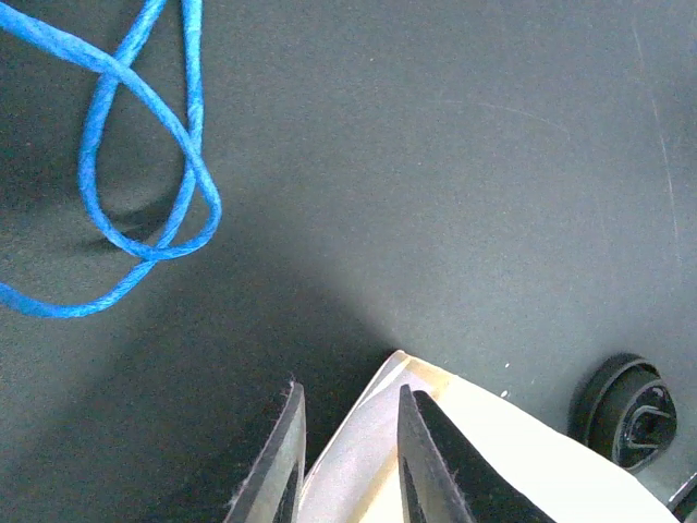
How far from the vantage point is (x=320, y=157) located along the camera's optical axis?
0.544 feet

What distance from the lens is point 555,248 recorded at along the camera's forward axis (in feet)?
0.782

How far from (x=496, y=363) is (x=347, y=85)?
6.42 inches

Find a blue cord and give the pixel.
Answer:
(142, 163)

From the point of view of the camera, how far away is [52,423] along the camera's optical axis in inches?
5.55

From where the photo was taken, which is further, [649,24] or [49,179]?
[649,24]

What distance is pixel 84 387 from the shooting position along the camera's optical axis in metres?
0.143

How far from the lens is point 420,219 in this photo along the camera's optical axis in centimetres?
19.3

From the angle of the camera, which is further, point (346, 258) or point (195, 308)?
point (346, 258)

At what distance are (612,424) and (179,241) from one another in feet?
0.920

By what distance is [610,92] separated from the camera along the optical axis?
23.5 cm

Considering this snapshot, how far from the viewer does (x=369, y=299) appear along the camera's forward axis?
0.188 metres

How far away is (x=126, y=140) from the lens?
0.441 ft

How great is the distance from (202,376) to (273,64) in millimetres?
117

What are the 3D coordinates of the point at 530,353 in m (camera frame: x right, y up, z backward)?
(0.105, -0.052, -0.246)

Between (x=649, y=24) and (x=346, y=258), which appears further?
(x=649, y=24)

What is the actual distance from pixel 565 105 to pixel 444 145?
82 millimetres

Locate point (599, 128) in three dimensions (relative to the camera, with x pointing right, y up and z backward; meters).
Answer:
(0.140, 0.076, -0.236)
